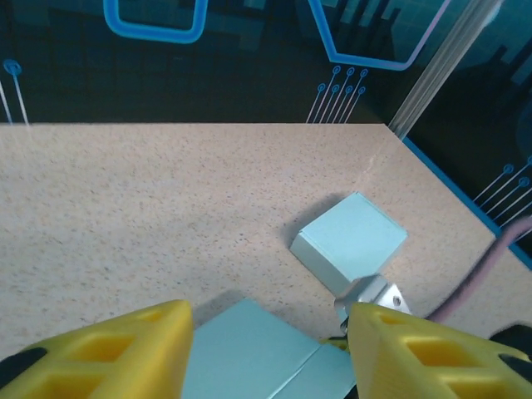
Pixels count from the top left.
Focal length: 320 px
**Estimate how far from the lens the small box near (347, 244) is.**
Estimated at 429 mm.

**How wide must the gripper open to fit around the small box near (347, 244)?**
Around 102 mm, I'd say.

